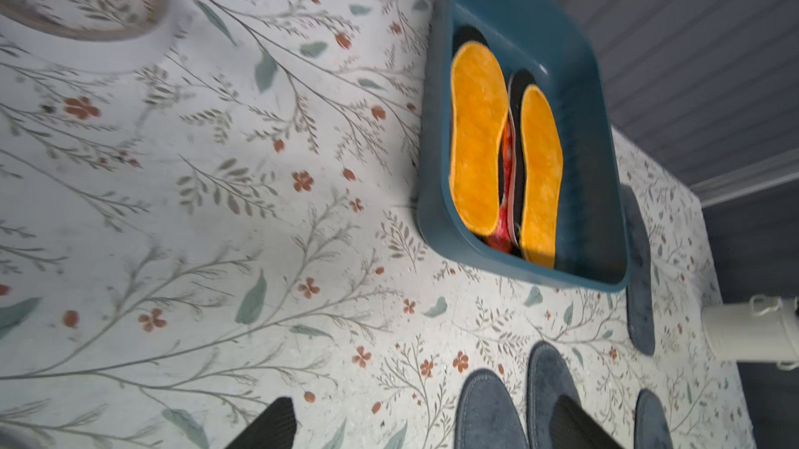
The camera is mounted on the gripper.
| the orange-yellow insole located at <479, 92> offset from the gripper tips along pointing direction | 28.3cm |
| wrist-cam end effector alignment to the tape roll located at <127, 49> | 18.2cm left / 10.5cm up |
| sideways and up-down end effector shift to the orange-yellow insole located at <479, 92> | 6.1cm right / 7.8cm up |
